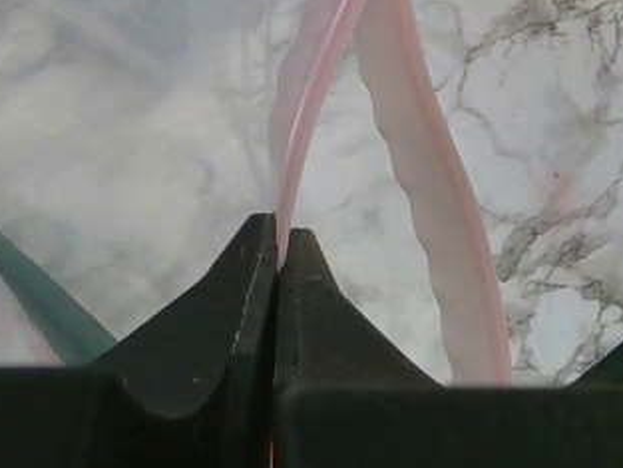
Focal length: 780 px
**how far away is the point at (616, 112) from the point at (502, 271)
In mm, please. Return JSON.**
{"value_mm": 141}

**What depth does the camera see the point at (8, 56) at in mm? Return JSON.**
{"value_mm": 374}

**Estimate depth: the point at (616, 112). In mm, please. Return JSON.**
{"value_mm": 504}

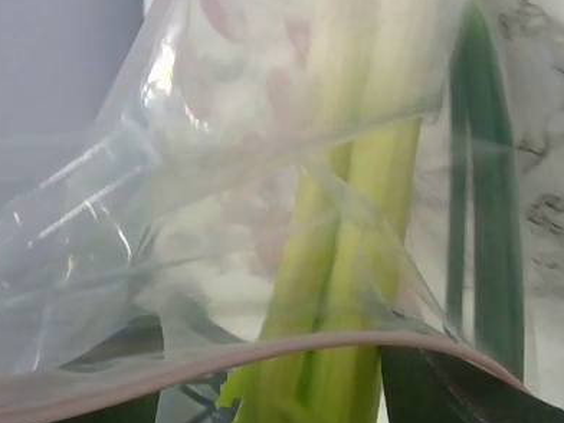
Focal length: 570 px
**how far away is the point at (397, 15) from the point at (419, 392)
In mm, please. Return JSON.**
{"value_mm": 195}

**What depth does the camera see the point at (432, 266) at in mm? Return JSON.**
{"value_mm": 296}

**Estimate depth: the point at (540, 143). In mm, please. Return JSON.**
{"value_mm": 245}

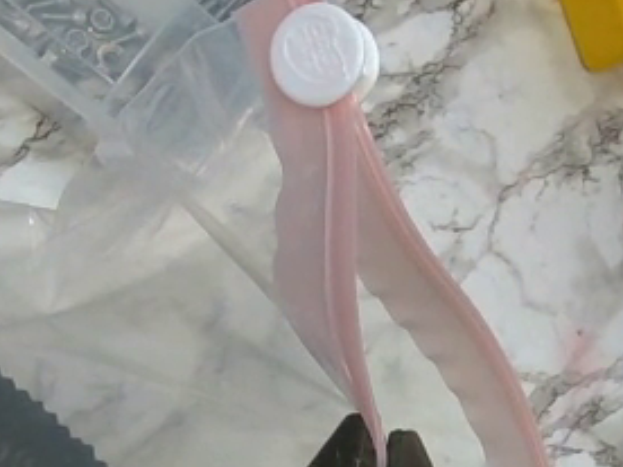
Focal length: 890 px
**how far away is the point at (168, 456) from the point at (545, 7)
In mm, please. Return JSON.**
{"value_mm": 344}

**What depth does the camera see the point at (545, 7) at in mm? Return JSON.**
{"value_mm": 534}

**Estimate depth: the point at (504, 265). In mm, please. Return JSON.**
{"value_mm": 478}

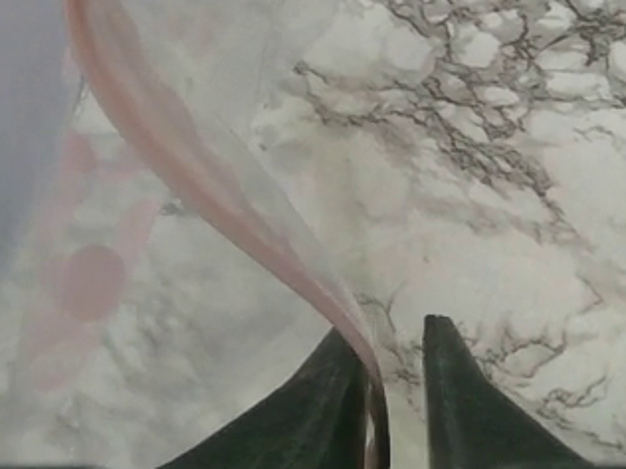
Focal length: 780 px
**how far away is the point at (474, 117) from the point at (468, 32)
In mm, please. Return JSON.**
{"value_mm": 52}

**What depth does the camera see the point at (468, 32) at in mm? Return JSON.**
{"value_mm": 421}

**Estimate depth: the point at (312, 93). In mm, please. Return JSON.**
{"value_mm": 470}

